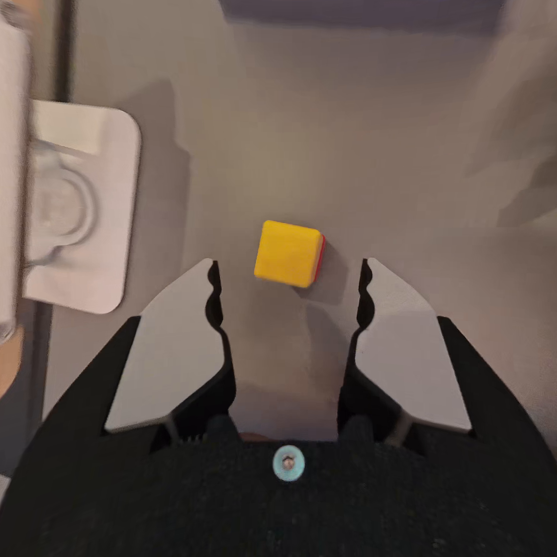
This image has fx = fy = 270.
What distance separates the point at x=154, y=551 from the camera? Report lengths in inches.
1.6
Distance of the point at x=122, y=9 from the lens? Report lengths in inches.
11.3
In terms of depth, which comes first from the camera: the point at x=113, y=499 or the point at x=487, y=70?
point at x=113, y=499
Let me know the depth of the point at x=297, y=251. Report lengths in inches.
7.3
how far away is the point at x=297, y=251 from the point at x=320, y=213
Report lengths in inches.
3.6
